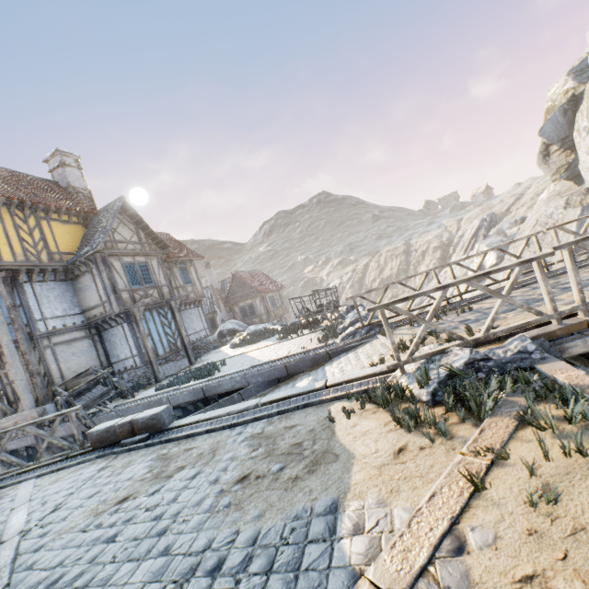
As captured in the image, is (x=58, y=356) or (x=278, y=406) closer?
(x=278, y=406)

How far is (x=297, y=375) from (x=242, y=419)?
3.79 m

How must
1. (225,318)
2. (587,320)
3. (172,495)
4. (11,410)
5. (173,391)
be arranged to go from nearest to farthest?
(172,495), (587,320), (173,391), (11,410), (225,318)

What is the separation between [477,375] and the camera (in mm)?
3990

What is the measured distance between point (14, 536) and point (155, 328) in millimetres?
12596

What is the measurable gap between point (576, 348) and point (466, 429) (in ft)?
9.33

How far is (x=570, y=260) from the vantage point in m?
4.56

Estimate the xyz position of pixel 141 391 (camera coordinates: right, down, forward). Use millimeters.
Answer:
(-7236, 4585, 13906)

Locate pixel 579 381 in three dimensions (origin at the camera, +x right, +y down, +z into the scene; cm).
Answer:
(315, 96, 326)

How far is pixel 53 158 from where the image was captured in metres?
17.8

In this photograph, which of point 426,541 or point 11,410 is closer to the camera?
point 426,541

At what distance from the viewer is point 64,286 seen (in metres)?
14.7

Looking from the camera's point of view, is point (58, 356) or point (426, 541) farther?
point (58, 356)

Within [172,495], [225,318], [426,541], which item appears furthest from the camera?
[225,318]

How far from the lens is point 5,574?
3449mm

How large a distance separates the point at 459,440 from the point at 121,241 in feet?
56.9

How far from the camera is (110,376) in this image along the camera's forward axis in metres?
12.0

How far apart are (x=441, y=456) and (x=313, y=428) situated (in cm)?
196

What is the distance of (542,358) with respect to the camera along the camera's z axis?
3.99 meters

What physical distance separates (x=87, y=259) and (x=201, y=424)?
12.2 meters

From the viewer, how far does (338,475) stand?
3.20 metres

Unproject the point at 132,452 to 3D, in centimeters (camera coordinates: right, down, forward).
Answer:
(-336, 329, 613)

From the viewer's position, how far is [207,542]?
288 cm
